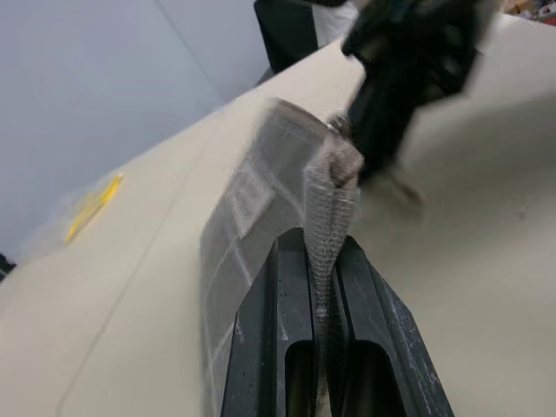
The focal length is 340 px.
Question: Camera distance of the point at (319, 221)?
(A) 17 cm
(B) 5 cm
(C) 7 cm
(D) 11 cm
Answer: (C) 7 cm

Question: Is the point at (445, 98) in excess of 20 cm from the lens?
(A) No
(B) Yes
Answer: (A) No

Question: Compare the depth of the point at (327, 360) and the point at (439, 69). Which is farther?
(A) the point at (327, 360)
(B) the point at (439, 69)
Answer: (B) the point at (439, 69)

